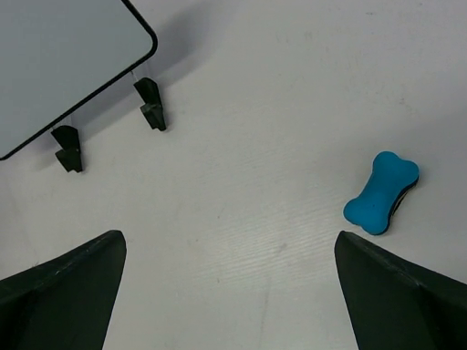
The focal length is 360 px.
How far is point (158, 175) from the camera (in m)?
0.443
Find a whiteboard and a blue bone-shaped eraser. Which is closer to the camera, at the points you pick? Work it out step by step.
Whiteboard: pixel (36, 39), depth ~ 39.2 cm
Blue bone-shaped eraser: pixel (370, 211), depth ~ 30.6 cm
Compare the depths: 30.6 < 39.2
Closer: blue bone-shaped eraser
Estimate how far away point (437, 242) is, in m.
0.300
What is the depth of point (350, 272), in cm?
12.8
